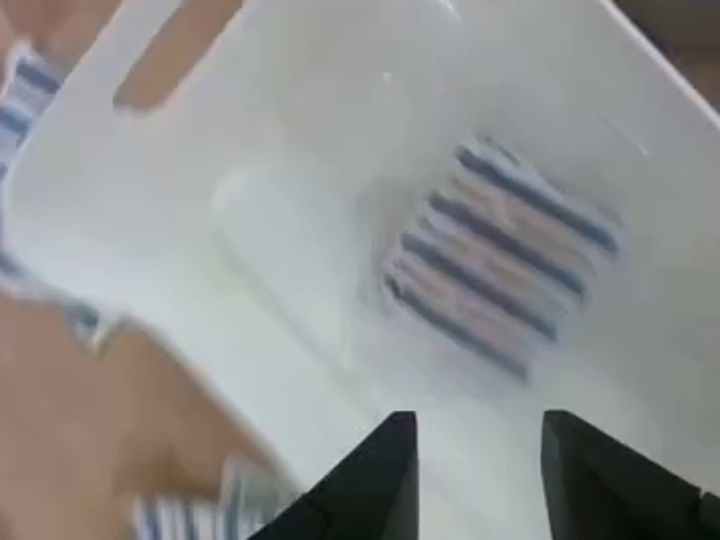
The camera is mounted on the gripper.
The estimated width of the small striped packet at x=505, y=248 is 6 centimeters.
